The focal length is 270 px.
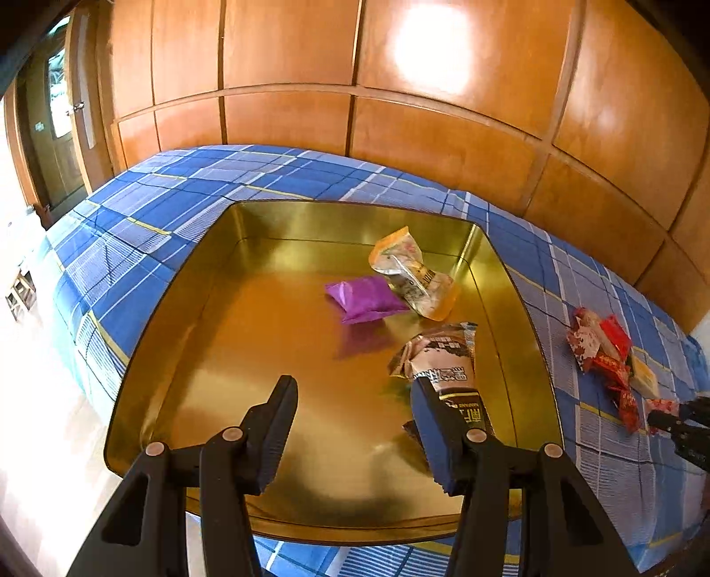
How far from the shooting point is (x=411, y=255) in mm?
240

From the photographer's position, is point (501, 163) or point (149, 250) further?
point (501, 163)

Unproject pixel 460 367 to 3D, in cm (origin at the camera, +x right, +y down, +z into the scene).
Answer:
(7.3, 3.9, 17.2)

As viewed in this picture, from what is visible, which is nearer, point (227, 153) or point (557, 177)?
point (557, 177)

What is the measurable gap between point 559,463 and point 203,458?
0.342ft

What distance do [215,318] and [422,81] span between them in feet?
1.676

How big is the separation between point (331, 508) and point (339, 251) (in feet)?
0.792

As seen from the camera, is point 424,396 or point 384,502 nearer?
point 424,396

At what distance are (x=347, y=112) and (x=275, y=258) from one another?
397 millimetres

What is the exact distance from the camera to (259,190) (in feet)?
1.251

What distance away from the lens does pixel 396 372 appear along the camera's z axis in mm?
179

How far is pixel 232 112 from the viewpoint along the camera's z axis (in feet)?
1.710

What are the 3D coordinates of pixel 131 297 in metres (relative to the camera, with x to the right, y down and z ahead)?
(-0.239, -0.013, 0.222)

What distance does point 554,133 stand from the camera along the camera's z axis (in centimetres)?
31.3

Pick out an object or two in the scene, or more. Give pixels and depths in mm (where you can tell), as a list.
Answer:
- long brown packet (448, 364): 172 mm
- wide gold tray (187, 337): 199 mm
- orange-and-clear packet (411, 273)
- small purple pillow packet (366, 300): 203 mm

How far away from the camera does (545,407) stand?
0.141 m

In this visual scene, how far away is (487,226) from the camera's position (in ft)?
1.210

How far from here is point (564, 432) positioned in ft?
0.554
